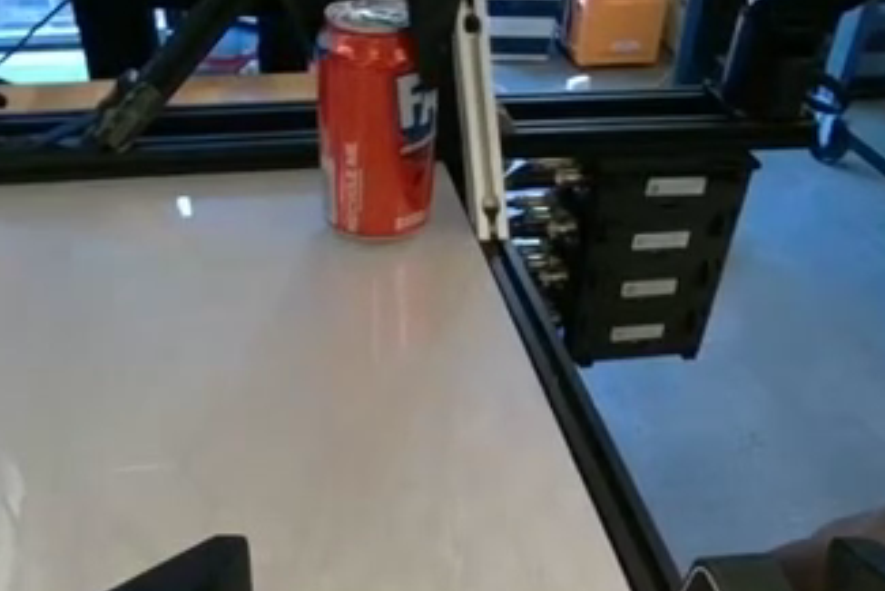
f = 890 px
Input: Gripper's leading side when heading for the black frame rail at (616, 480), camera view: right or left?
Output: right
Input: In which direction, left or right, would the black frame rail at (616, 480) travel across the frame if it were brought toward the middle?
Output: left
